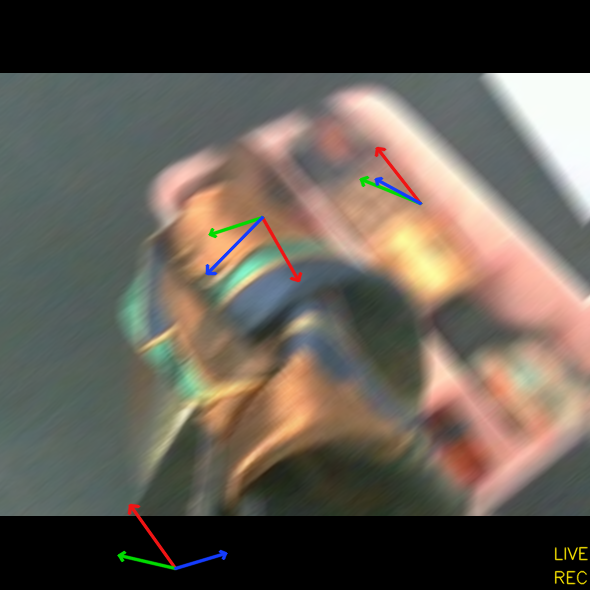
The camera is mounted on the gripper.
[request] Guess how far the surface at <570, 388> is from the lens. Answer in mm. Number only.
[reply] 442
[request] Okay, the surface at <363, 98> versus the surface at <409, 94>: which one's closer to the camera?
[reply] surface at <363, 98>
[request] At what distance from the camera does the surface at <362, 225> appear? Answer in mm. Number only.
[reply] 504
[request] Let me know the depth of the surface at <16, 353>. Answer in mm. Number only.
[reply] 462
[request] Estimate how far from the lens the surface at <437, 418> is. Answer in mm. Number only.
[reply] 441
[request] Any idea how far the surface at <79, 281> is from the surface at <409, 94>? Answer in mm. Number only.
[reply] 415
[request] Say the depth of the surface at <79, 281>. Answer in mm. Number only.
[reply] 502
